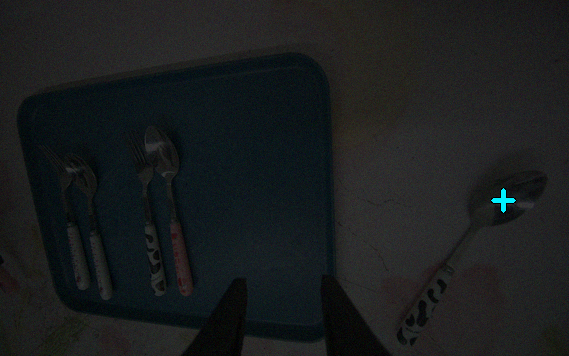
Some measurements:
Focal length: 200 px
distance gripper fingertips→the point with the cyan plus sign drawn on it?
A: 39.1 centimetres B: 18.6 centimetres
B: 18.6 centimetres
